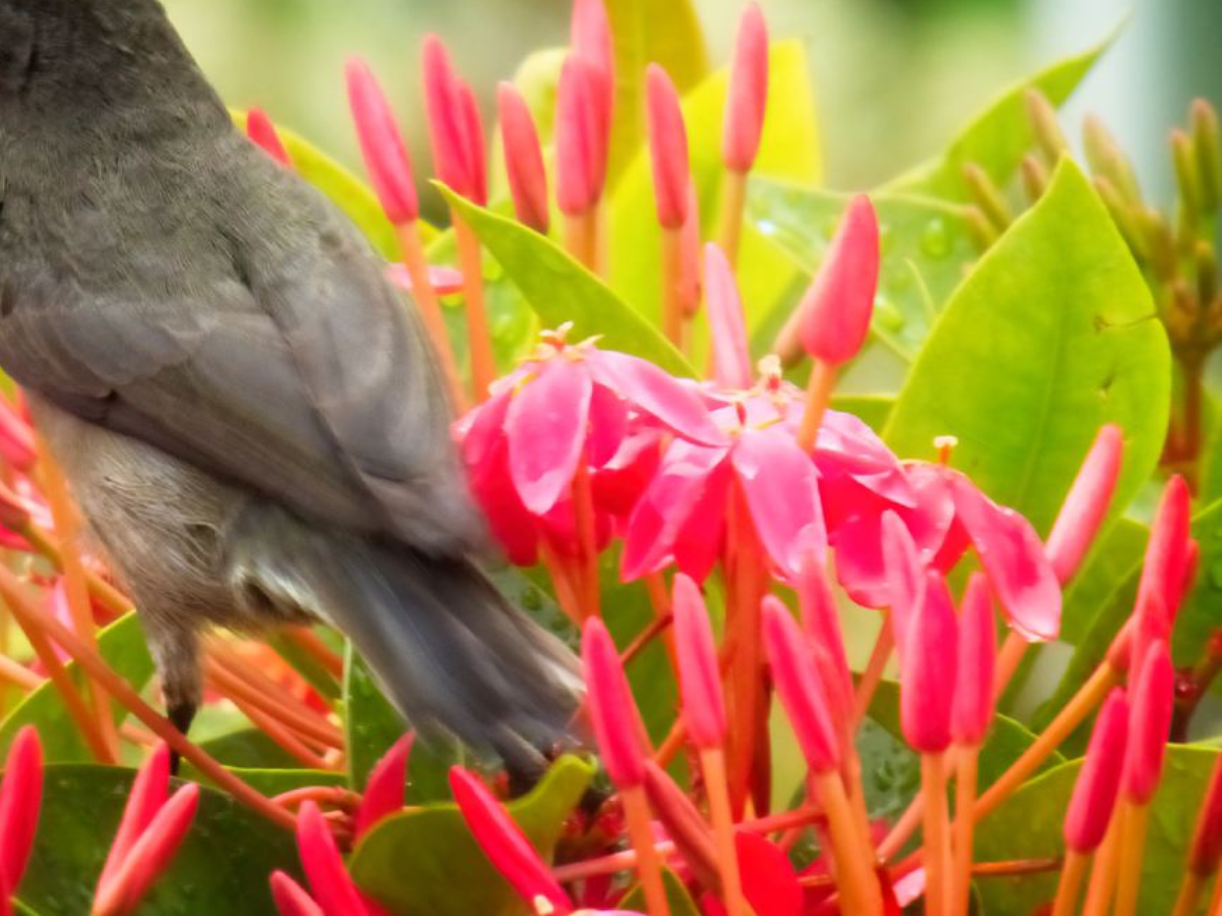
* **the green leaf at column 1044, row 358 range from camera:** 37cm.
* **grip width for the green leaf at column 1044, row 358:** 3cm.
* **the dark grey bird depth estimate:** 43cm.
